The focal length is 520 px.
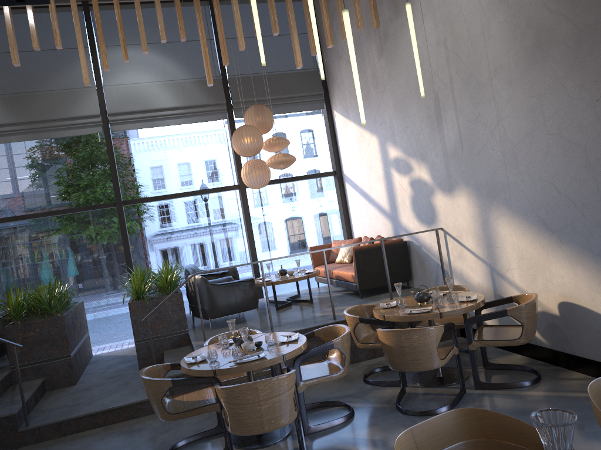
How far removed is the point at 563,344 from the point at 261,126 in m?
5.14

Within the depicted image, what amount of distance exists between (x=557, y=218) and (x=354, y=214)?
4866 mm

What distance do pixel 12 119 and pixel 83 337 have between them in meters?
3.56

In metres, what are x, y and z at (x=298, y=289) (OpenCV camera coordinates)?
(-0.03, 1.06, 8.53)

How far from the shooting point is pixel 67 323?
6727 millimetres

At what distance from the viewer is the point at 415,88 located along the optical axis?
664cm

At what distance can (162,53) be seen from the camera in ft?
29.0

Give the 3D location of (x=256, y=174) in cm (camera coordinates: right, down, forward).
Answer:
(-68, -78, 804)

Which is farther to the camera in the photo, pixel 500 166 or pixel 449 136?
pixel 449 136

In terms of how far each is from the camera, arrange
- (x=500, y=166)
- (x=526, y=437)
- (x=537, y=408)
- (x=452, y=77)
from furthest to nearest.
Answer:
1. (x=452, y=77)
2. (x=500, y=166)
3. (x=537, y=408)
4. (x=526, y=437)

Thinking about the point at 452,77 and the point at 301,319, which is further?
the point at 301,319

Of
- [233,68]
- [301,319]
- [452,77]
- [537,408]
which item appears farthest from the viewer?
[233,68]

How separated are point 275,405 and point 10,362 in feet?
14.7

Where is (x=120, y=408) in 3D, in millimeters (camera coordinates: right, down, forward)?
(-1883, 1914, 5431)

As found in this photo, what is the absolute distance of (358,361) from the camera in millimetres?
6157

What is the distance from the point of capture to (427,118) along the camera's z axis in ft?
21.3

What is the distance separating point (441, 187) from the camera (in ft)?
21.1

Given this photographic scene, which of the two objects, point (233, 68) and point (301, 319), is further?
point (233, 68)

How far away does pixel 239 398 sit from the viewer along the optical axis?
3490 millimetres

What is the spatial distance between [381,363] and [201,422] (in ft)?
6.99

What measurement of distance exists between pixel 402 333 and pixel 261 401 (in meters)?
1.37

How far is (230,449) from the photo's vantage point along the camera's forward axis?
401 centimetres

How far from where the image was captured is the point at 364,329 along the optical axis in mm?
5654
